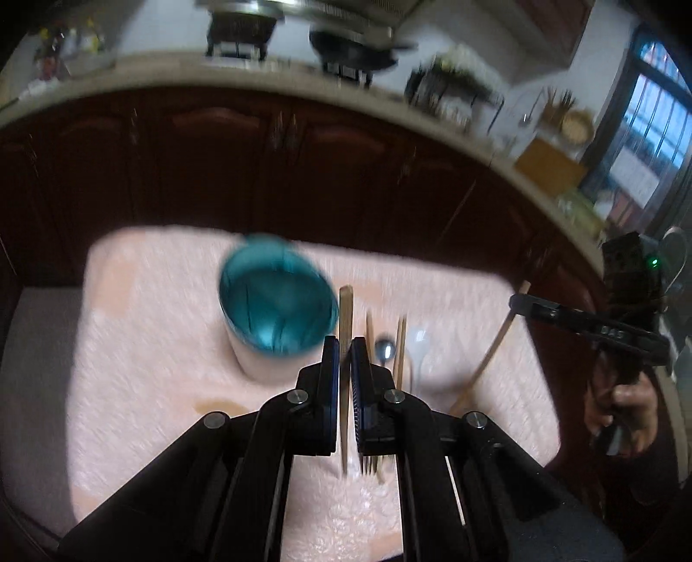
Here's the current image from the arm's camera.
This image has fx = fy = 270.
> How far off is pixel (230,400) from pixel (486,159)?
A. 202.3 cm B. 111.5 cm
B
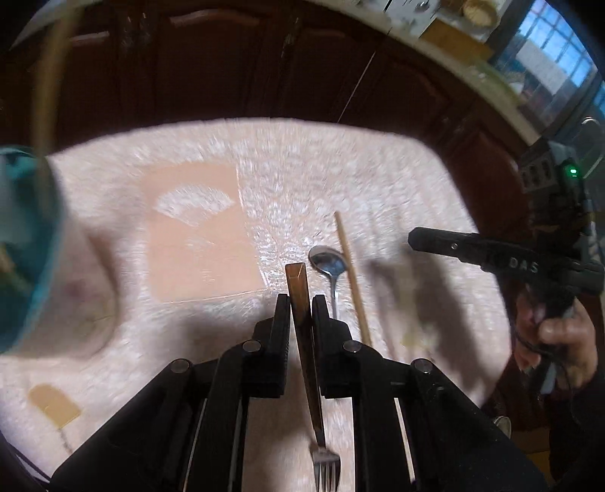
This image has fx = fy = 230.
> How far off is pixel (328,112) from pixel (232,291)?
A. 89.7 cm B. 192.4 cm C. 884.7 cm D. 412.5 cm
A
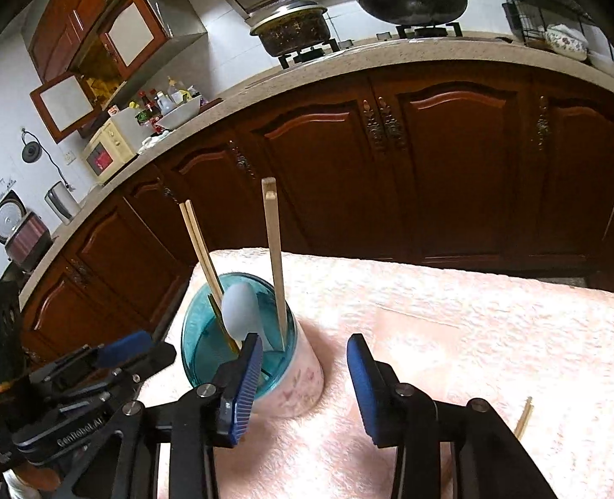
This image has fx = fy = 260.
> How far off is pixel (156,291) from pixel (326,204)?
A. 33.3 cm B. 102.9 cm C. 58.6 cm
B
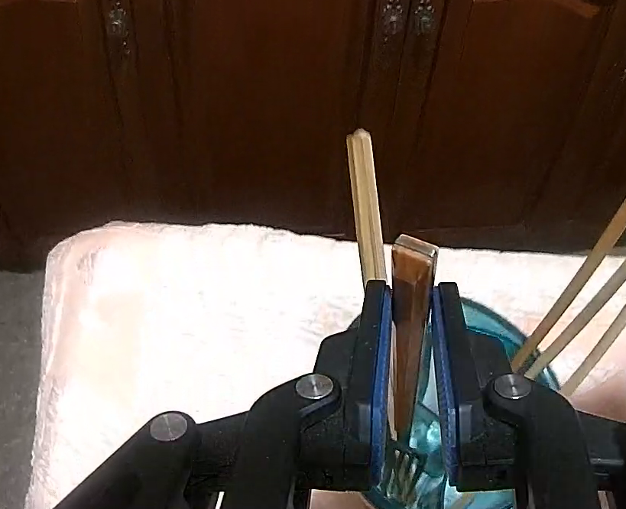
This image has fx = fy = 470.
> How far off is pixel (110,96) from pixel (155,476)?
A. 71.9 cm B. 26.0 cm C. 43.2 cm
A
